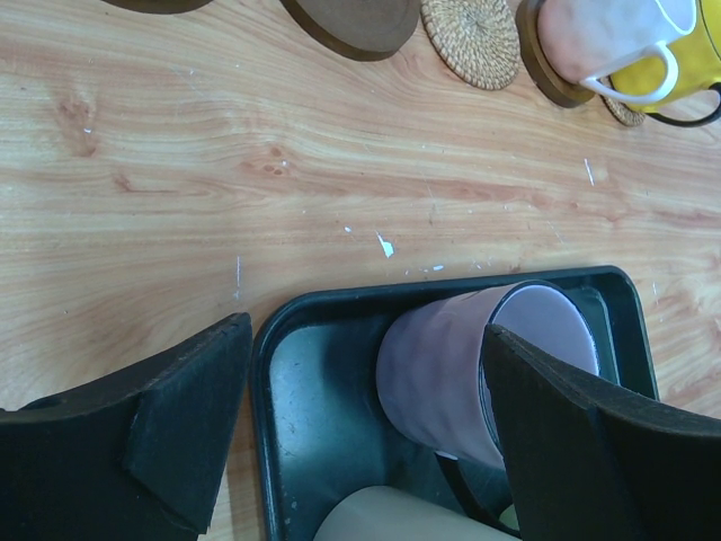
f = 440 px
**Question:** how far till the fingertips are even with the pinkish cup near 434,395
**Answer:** About 6 millimetres, forward only.

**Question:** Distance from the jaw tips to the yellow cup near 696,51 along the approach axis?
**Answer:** Estimated 314 millimetres.

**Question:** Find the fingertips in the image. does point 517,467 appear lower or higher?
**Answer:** Point 517,467 is lower in the image.

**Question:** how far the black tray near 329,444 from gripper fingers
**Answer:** The fingertips are 108 millimetres from the black tray near 329,444.

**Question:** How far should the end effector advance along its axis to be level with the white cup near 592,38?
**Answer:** I'd say 286 millimetres.

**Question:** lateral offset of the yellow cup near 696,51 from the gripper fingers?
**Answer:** Probably 278 millimetres right.

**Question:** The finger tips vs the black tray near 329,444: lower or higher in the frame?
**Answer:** In the frame, the finger tips appear higher than the black tray near 329,444.

